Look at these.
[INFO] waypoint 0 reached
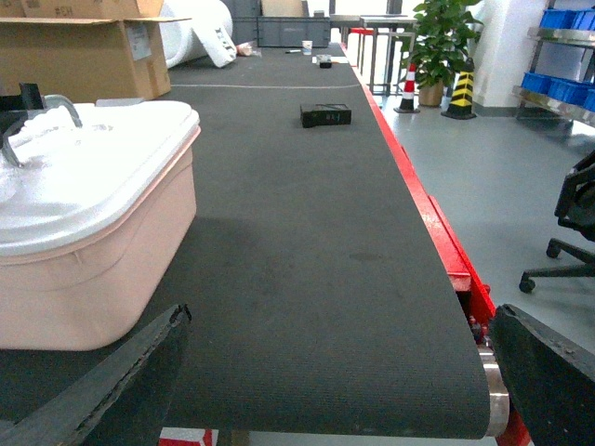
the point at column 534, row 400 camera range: 3.3 in
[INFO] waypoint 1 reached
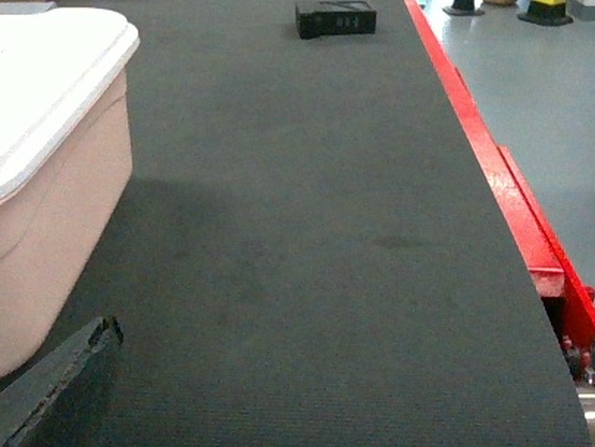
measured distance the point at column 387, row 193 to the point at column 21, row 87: 13.0 in
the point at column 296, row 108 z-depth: 29.2 in
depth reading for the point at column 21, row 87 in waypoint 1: 14.3 in
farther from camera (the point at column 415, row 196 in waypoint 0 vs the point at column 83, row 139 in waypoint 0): The point at column 415, row 196 in waypoint 0
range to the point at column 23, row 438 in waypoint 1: 3.0 in
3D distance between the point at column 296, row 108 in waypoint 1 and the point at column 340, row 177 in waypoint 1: 7.3 in
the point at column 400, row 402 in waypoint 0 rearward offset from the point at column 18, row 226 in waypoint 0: 3.0 in
